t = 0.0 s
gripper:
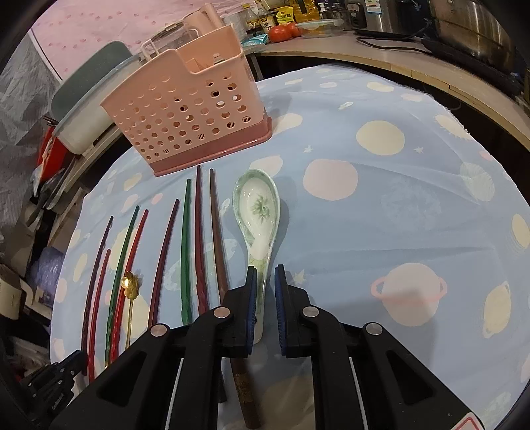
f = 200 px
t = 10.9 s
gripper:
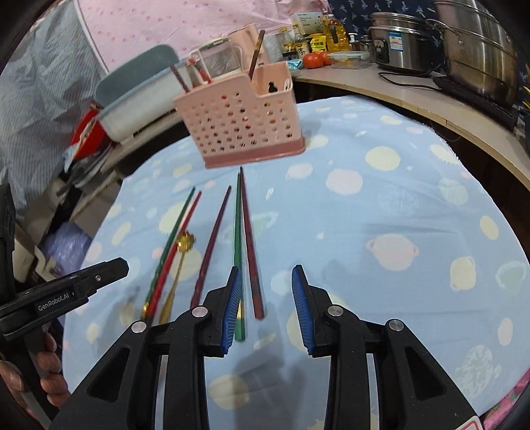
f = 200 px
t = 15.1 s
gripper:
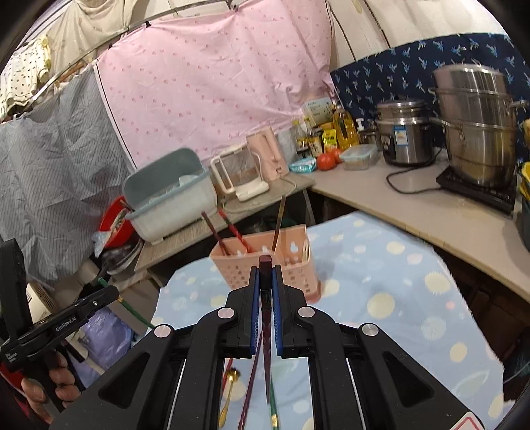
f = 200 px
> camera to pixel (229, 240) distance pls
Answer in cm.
approx. 42.5 centimeters
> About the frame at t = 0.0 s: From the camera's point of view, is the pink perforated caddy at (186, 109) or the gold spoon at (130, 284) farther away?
the pink perforated caddy
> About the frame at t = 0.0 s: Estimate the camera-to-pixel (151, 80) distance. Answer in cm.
approx. 14.9 centimeters
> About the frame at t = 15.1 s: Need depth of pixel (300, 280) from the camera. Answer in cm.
approx. 36.0 centimeters
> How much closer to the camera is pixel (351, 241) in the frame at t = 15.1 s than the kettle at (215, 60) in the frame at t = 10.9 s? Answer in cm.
24.6 centimeters
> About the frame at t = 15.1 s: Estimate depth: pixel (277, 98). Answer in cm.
approx. 102.5 centimeters
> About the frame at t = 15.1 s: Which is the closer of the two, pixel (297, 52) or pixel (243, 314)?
pixel (243, 314)
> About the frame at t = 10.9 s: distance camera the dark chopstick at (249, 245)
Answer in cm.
approx. 21.4 centimeters
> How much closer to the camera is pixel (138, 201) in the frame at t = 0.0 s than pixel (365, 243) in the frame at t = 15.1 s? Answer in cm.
21.6 centimeters
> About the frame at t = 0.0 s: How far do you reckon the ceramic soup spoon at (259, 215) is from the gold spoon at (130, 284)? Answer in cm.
approx. 14.0 centimeters
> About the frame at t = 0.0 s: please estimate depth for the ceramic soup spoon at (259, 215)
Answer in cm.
approx. 14.9 centimeters
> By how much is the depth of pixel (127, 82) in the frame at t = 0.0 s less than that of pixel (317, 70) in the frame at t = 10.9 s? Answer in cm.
51.4 centimeters
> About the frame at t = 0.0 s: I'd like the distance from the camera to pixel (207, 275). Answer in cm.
approx. 15.0 centimeters
